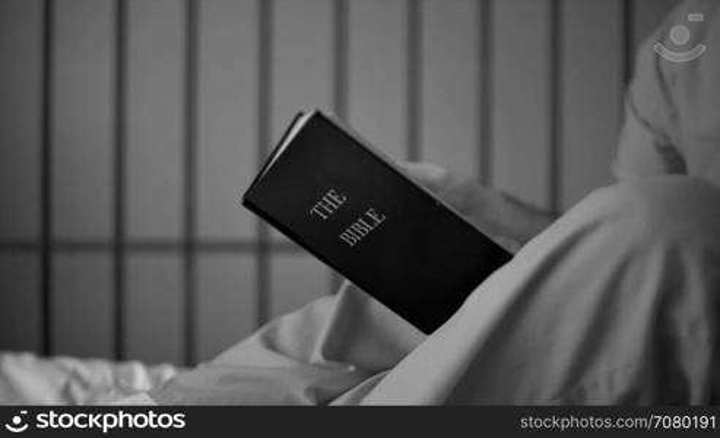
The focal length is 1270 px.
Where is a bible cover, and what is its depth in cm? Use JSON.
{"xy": [371, 222], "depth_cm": 94.3}
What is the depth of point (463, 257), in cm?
95.4
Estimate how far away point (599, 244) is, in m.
0.798
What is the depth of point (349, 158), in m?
0.940
